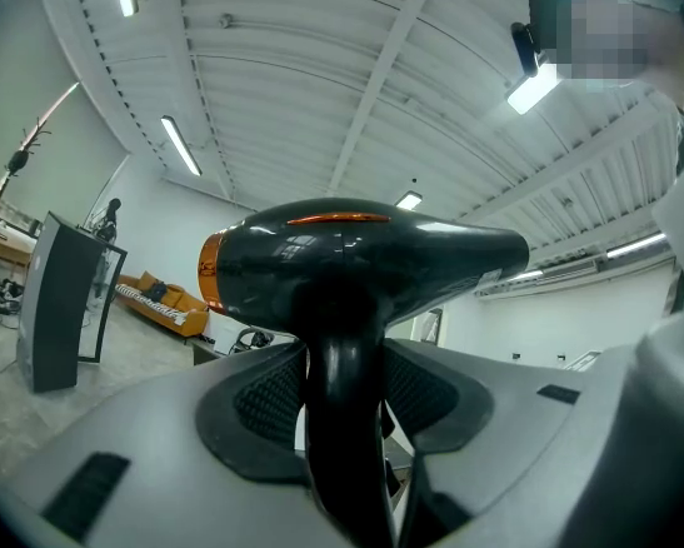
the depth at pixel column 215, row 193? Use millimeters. 3178 mm.
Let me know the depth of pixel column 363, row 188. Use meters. 2.38 m.
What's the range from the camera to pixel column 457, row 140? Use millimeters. 1324 mm.
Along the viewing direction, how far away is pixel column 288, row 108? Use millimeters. 1404 mm.
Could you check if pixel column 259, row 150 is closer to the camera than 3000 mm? Yep.
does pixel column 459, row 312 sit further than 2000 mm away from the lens Yep.
